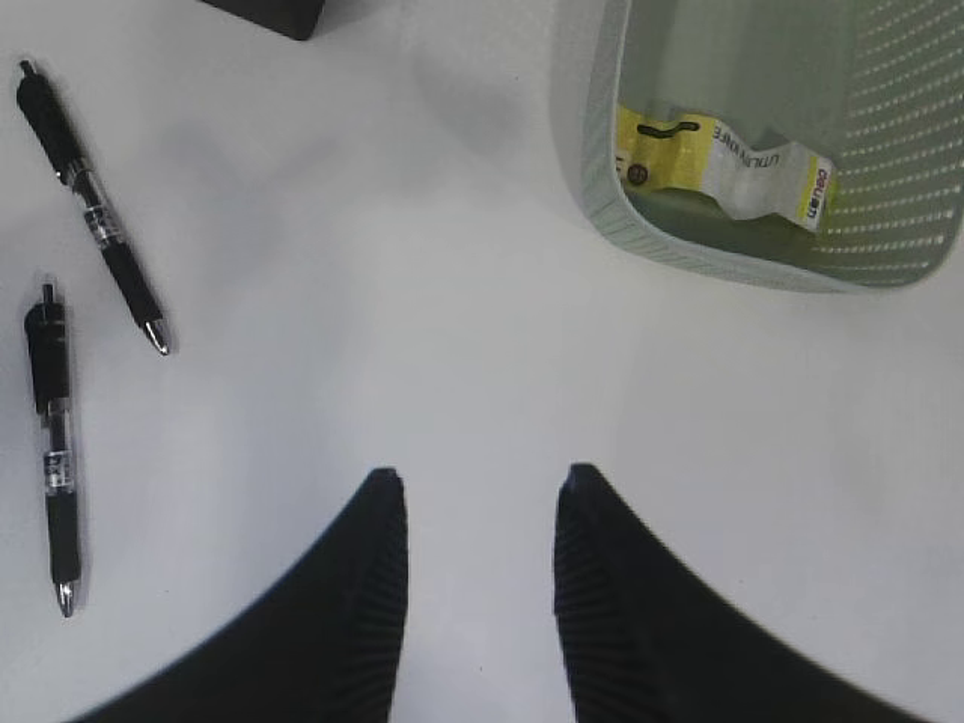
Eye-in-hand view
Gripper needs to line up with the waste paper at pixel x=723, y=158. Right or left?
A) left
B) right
B)
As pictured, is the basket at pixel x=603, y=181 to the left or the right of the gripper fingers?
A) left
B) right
B)
